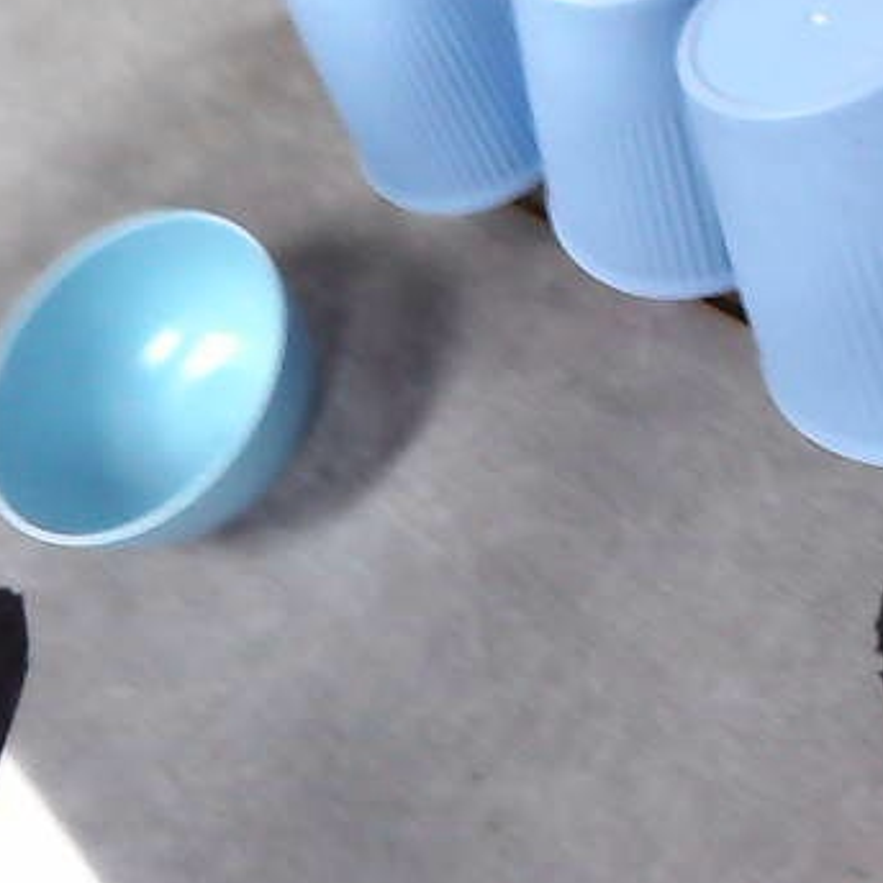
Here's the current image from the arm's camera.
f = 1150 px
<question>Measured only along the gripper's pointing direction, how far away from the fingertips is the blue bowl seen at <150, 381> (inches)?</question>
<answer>11.4 inches</answer>
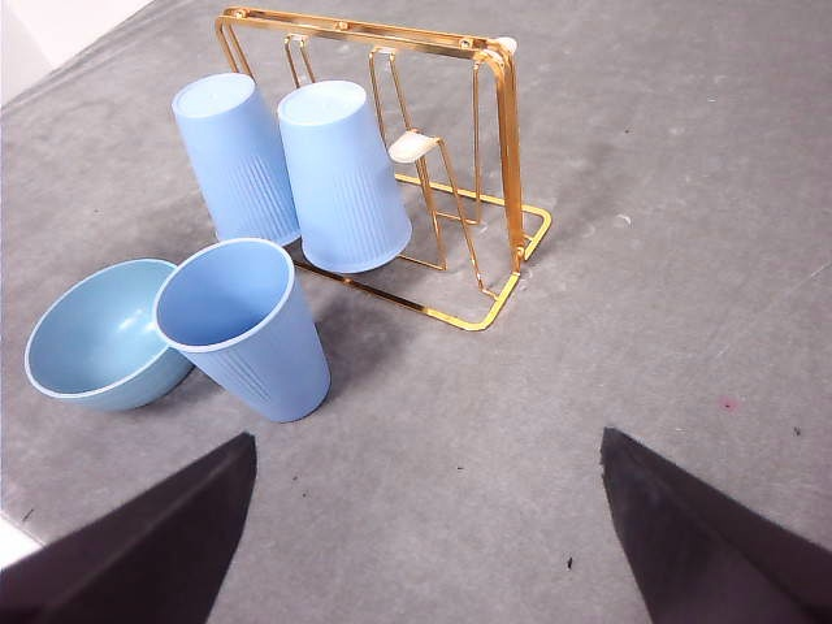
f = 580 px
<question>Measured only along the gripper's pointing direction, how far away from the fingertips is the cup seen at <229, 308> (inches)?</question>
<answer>9.7 inches</answer>
